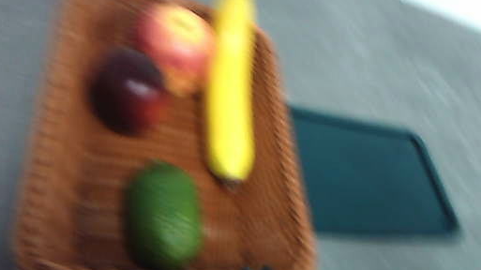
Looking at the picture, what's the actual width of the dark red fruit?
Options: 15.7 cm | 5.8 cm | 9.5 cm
5.8 cm
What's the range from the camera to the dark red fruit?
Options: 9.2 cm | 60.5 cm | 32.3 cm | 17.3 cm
32.3 cm
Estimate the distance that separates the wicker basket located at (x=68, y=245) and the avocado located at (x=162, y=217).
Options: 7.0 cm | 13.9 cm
7.0 cm
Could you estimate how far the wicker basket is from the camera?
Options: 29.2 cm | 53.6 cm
29.2 cm
